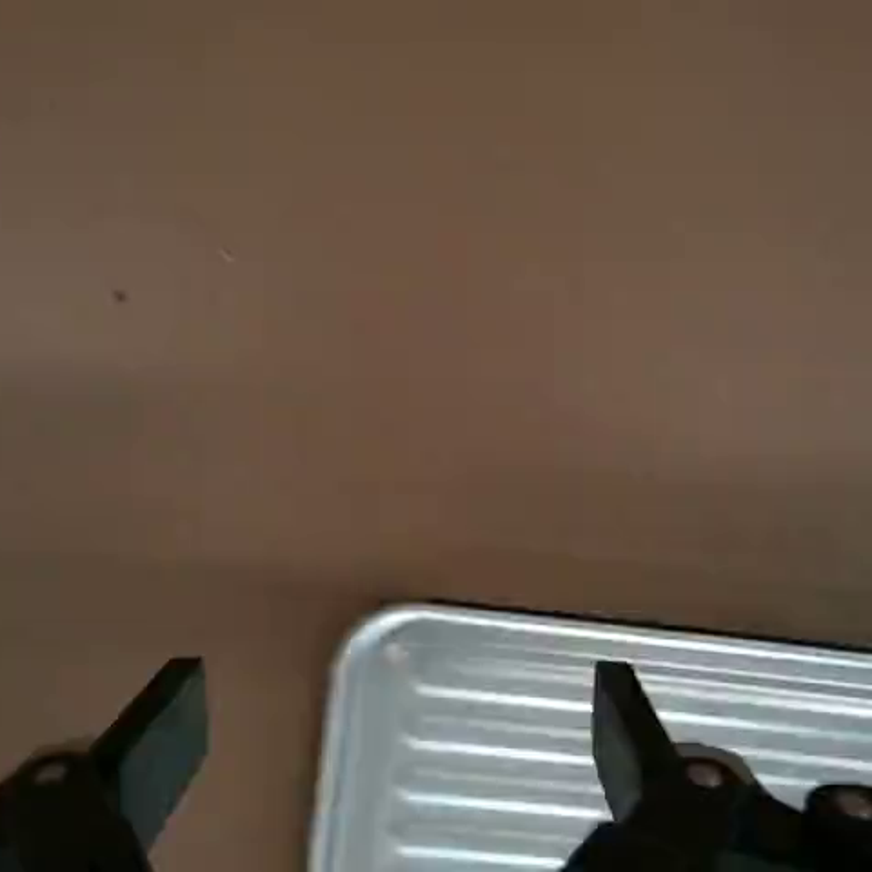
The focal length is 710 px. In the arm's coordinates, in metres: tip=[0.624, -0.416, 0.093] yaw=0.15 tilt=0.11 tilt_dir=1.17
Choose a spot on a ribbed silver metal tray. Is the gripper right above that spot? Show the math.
Ribbed silver metal tray: at (456, 758)
Going straight down, the gripper lands at: (406, 580)
Offset right in the image ≈ 0.018 m
Offset up in the image ≈ -0.063 m
Image right, in the arm's axes = (cos(yaw), sin(yaw)) = (cos(0.15), sin(0.15)) = (0.989, 0.149)
Image up, in the arm's axes = (-sin(yaw), cos(yaw)) = (-0.149, 0.989)
Move = offset right * image right + offset up * image up = 0.018 * (0.989, 0.149) + (-0.063) * (-0.149, 0.989) = (0.027, -0.060) m
Target = tip + move = (0.624, -0.416) + (0.027, -0.060) = (0.651, -0.476) m
Length of the move = sqrt(0.027^2 + (-0.060)^2) = 0.066 m
Lined up (within 0.02 m)? 0.066 >= 0.02, so no
